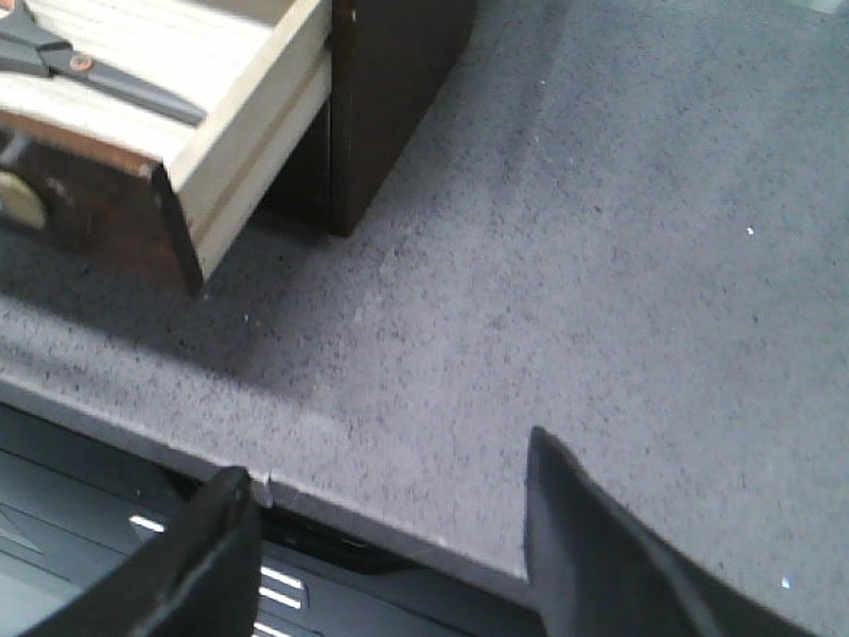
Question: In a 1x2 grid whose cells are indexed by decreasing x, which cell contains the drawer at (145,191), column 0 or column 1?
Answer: column 1

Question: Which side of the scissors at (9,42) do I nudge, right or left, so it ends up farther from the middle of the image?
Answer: right

